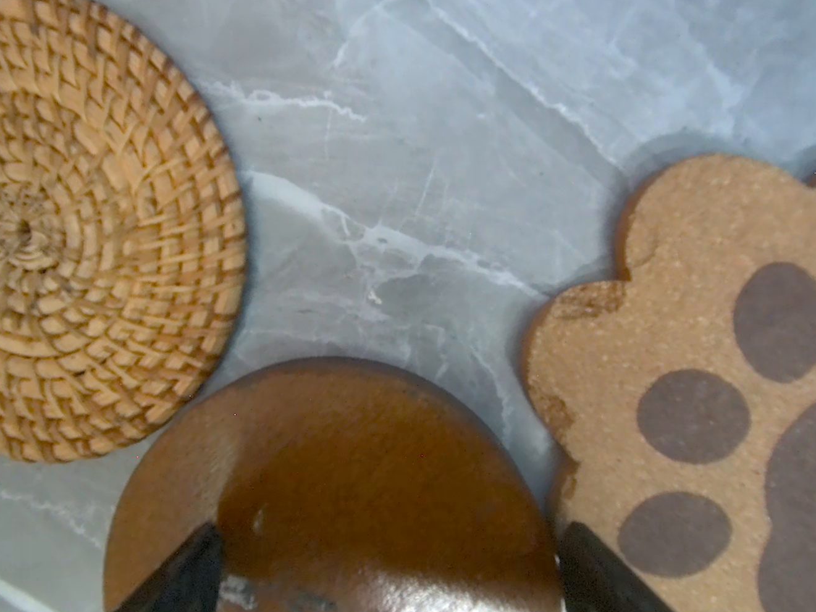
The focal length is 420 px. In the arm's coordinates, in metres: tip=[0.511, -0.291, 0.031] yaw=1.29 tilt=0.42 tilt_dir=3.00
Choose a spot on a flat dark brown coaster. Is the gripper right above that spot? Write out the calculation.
Flat dark brown coaster: at (359, 438)
Spot straight below the gripper: (388, 552)
Gap right in the image ≈ -0.005 m
Gap up in the image ≈ 0.026 m
Image right, in the arm's axes = (cos(yaw), sin(yaw)) = (cos(1.29), sin(1.29)) = (0.277, 0.961)
Image up, in the arm's axes = (-sin(yaw), cos(yaw)) = (-0.961, 0.277)
Move = gap right × image right + gap up × image up = -0.005 × (0.277, 0.961) + 0.026 × (-0.961, 0.277) = (-0.026, 0.002) m
Goal = tip + move = (0.511, -0.291) + (-0.026, 0.002) = (0.485, -0.289) m
Distance to move = √((-0.026)² + 0.002²) = 0.026 m
Lined up (within 0.02 m)? 0.026 ≥ 0.02, so no
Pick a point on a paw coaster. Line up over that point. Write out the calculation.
Paw coaster: at (776, 398)
Spot straight below the gripper: (388, 552)
Gap right in the image ≈ 0.086 m
Gap up in the image ≈ 0.033 m
Image right, in the arm's axes = (cos(yaw), sin(yaw)) = (cos(1.29), sin(1.29)) = (0.277, 0.961)
Image up, in the arm's axes = (-sin(yaw), cos(yaw)) = (-0.961, 0.277)
Move = gap right × image right + gap up × image up = 0.086 × (0.277, 0.961) + 0.033 × (-0.961, 0.277) = (-0.008, 0.092) m
Goal = tip + move = (0.511, -0.291) + (-0.008, 0.092) = (0.503, -0.199) m
Distance to move = √((-0.008)² + 0.092²) = 0.092 m
Lined up already (within 0.02 m)? 0.092 ≥ 0.02, so no
